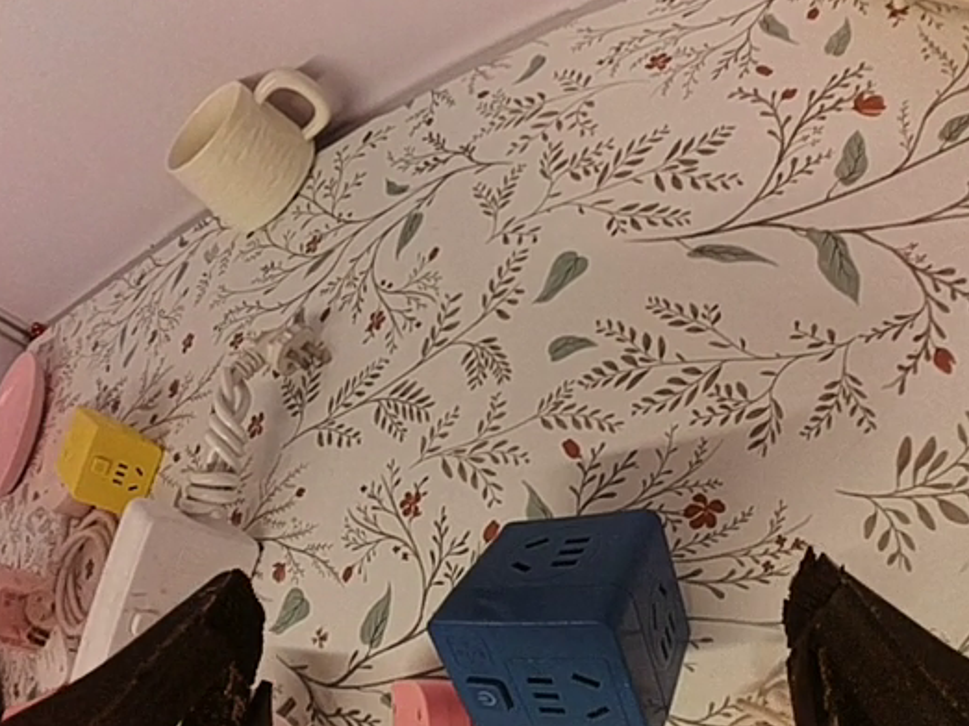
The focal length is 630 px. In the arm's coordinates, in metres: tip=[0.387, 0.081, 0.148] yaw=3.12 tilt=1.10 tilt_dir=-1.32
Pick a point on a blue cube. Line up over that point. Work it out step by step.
Blue cube: at (560, 634)
Going straight down, the gripper lands at: (712, 622)
Gap right in the picture ≈ -0.023 m
Gap up in the picture ≈ -0.001 m
Picture right, in the arm's axes = (cos(yaw), sin(yaw)) = (cos(3.12), sin(3.12)) = (-1.000, 0.022)
Picture up, in the arm's axes = (-sin(yaw), cos(yaw)) = (-0.022, -1.000)
Move = gap right * picture right + gap up * picture up = -0.023 * (-1.000, 0.022) + (-0.001) * (-0.022, -1.000) = (0.023, 0.000) m
Target = tip + move = (0.387, 0.081) + (0.023, 0.000) = (0.410, 0.081) m
Distance to move = sqrt(0.023^2 + 0.000^2) = 0.023 m
Already lined up (within 0.02 m)? 0.023 >= 0.02, so no
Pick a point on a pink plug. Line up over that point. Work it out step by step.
Pink plug: at (428, 708)
Going straight down, the gripper lands at: (712, 622)
Gap right in the picture ≈ -0.092 m
Gap up in the picture ≈ -0.027 m
Picture right, in the arm's axes = (cos(yaw), sin(yaw)) = (cos(3.12), sin(3.12)) = (-1.000, 0.022)
Picture up, in the arm's axes = (-sin(yaw), cos(yaw)) = (-0.022, -1.000)
Move = gap right * picture right + gap up * picture up = -0.092 * (-1.000, 0.022) + (-0.027) * (-0.022, -1.000) = (0.093, 0.025) m
Target = tip + move = (0.387, 0.081) + (0.093, 0.025) = (0.480, 0.106) m
Distance to move = sqrt(0.093^2 + 0.025^2) = 0.096 m
Already lined up (within 0.02 m)? 0.096 >= 0.02, so no
